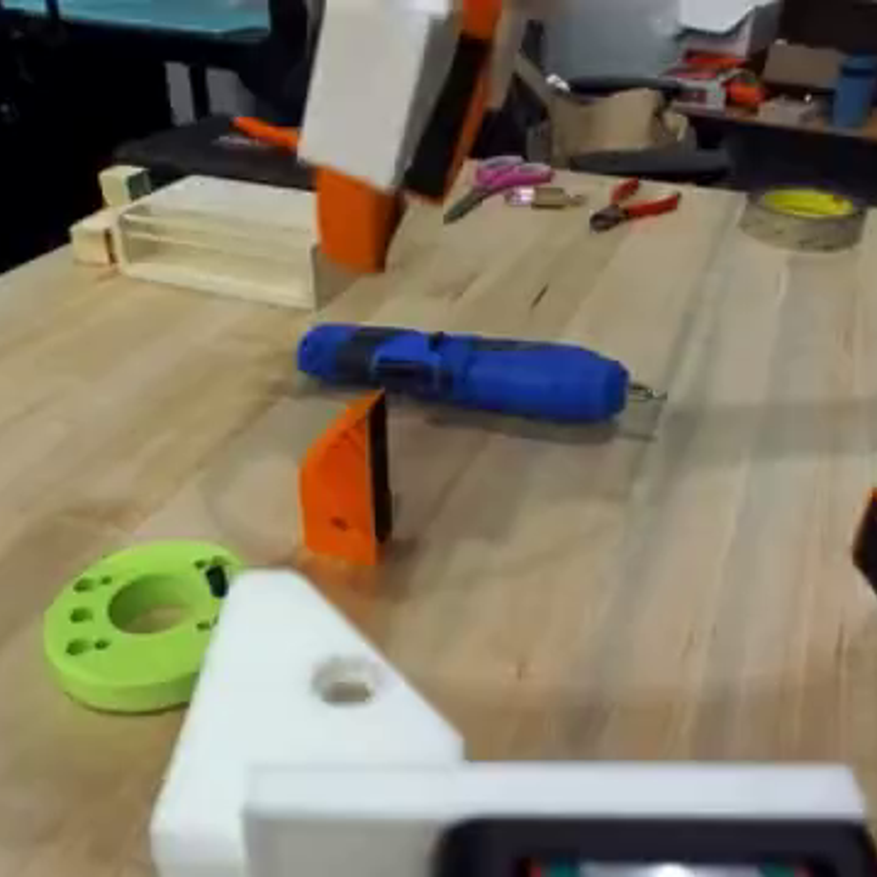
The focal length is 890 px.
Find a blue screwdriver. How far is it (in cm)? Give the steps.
Pixel: (529, 378)
Edges: (297, 356), (654, 392)
Span in pixels = sqrt((654 - 297)^2 + (392 - 356)^2) = 359 px
Real span ≈ 22.8 cm
Depth = focal length * real span / span in pixels = 890 * 22.8 / 359 = 56.5 cm
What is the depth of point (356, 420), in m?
0.39
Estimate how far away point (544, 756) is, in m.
0.34
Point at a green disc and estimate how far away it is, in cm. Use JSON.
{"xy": [135, 612], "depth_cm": 38.8}
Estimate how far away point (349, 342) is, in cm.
55.1
